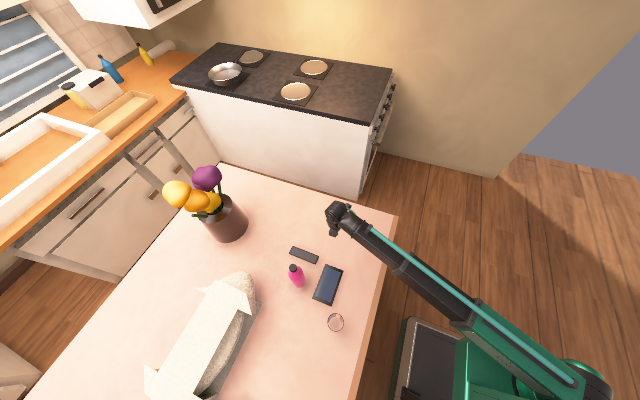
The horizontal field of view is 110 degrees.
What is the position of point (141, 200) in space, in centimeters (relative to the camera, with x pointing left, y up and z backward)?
(147.3, -0.4, -185.2)

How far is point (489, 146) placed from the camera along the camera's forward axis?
6.790 ft

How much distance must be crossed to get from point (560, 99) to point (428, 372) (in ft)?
6.733

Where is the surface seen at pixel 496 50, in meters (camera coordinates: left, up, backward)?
(-1.191, 1.009, -1.515)

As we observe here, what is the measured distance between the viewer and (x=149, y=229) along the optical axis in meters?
1.997

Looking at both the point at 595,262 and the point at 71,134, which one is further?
the point at 595,262

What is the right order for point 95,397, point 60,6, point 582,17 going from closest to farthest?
1. point 95,397
2. point 582,17
3. point 60,6

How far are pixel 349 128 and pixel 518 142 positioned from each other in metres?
1.563

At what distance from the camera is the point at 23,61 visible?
1.664 meters

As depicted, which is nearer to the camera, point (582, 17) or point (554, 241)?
point (582, 17)

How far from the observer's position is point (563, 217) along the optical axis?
2.069m

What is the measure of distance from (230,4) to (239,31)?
0.197 meters

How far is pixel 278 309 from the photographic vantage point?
1063 mm

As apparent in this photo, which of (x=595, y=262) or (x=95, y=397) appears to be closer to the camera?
(x=95, y=397)

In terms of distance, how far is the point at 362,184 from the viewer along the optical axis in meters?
2.085

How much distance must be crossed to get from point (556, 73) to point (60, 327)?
405.4 cm

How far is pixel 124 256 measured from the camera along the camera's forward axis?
185.5 cm

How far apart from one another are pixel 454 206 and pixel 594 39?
135.9 centimetres

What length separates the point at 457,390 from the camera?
0.774 m

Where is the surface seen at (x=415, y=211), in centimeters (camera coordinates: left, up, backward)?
(-92.3, -11.1, -217.0)

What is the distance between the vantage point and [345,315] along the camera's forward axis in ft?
3.401

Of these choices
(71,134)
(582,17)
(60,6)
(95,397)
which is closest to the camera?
(95,397)

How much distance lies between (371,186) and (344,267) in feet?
4.451
